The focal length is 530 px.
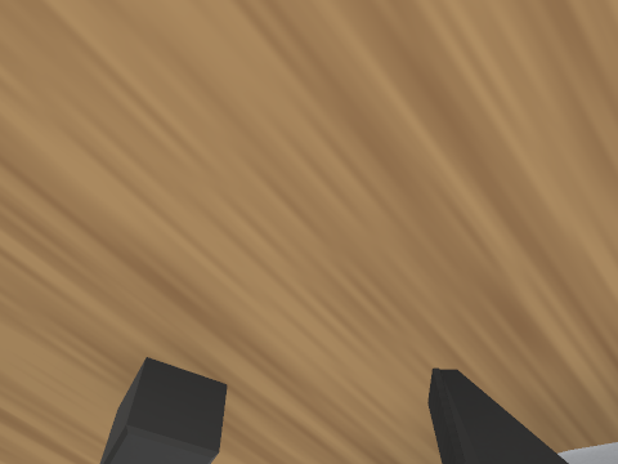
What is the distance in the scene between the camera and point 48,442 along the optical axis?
152 mm

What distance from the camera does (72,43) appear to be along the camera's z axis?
93 millimetres

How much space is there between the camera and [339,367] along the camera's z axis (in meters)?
0.14

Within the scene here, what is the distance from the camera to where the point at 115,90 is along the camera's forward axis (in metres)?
0.10

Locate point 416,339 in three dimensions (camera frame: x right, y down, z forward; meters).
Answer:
(0.027, 0.027, 0.135)

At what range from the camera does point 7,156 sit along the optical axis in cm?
10.4

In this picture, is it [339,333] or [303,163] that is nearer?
[303,163]

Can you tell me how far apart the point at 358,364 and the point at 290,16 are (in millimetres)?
88

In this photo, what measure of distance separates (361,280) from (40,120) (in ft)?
0.24

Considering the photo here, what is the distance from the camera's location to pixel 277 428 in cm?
15.2

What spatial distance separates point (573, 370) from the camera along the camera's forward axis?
0.14 metres

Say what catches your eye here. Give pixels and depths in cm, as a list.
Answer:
- block (168, 418): 12.3 cm

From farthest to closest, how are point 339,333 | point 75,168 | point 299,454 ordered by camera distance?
point 299,454, point 339,333, point 75,168

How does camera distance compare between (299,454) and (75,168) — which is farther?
(299,454)

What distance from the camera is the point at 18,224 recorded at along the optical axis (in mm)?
113

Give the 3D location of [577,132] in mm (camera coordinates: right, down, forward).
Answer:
(53, -20, 106)

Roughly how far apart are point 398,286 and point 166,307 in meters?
0.06

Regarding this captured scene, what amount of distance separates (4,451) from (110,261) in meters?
0.08
